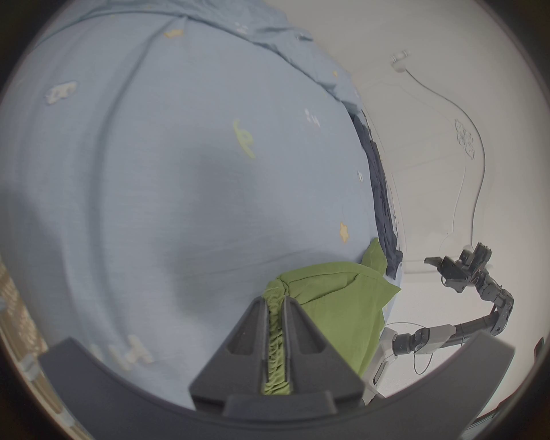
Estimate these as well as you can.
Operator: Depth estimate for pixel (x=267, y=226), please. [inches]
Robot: 6.1 in.
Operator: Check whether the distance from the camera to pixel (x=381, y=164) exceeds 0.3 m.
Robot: Yes
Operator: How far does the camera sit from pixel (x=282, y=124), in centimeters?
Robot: 20.3 cm from the camera.
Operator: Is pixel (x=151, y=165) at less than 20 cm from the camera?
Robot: Yes
